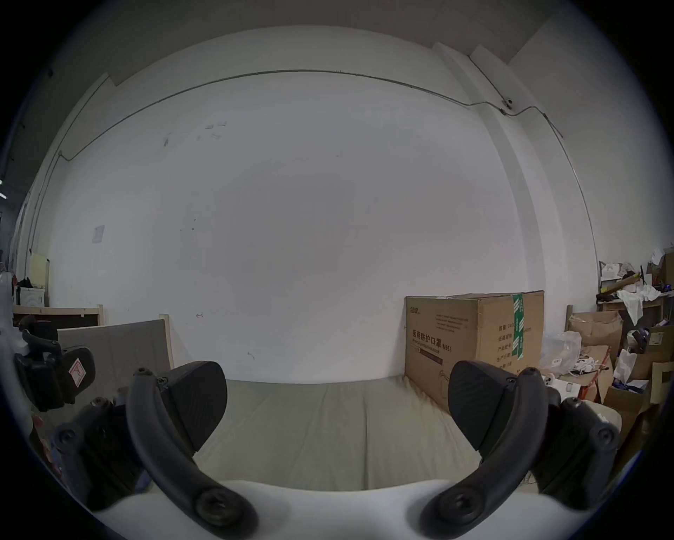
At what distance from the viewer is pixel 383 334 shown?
1128 mm

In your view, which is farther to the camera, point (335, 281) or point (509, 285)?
point (509, 285)

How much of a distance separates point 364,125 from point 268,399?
1886mm

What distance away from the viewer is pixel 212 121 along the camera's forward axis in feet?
3.752

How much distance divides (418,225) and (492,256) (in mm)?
738

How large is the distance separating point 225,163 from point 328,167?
725 mm

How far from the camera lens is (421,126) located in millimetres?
1329

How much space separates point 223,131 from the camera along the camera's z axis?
114.4 cm

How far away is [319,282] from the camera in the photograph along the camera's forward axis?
3.662 feet

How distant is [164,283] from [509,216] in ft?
9.322

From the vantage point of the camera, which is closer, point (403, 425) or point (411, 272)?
point (403, 425)

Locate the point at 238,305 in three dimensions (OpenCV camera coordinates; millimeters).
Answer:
(-565, 200, 1043)

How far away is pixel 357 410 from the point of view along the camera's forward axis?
73.6 centimetres

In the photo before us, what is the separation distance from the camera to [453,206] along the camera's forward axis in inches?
50.22

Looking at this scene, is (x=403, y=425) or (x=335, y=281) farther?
(x=335, y=281)

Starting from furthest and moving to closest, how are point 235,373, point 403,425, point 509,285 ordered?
point 509,285
point 235,373
point 403,425

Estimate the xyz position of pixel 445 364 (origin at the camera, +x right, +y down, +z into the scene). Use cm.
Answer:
(46.7, 40.6, 71.7)

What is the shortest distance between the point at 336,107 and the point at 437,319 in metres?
1.664

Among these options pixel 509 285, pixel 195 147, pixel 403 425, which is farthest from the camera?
pixel 509 285

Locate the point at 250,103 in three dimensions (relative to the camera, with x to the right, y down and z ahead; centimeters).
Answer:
(-73.8, -141.8, 119.9)

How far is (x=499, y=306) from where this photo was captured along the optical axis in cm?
57.0

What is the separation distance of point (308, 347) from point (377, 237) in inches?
30.25

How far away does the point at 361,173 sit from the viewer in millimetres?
1218
